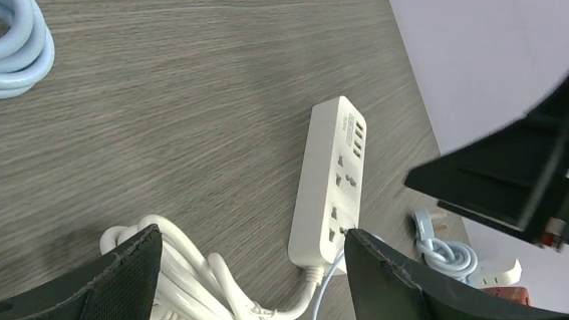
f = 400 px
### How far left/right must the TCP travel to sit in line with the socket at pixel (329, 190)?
right: 0.055 m

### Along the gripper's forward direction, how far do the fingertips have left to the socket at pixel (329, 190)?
approx. 0.115 m

